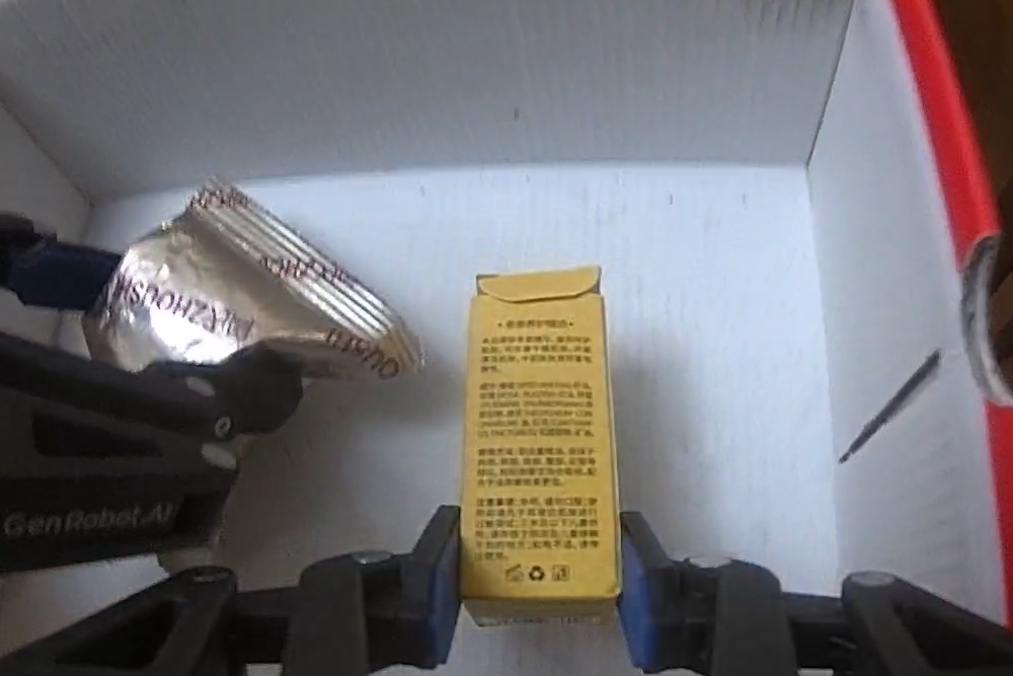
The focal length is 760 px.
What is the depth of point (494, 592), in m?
0.12
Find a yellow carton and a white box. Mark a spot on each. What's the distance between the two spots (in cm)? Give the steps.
Yellow carton: pixel (541, 429), depth ≈ 13.0 cm
White box: pixel (398, 64), depth ≈ 19.4 cm
Gap across the image ≈ 10.1 cm
Depth gap = 19.4 - 13.0 = 6.4 cm
Straight-line distance = √(gap across the image² + depth gap²) = √(10.1² + 6.4²) = 12.0 cm
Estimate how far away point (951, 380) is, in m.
0.11
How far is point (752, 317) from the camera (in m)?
0.21
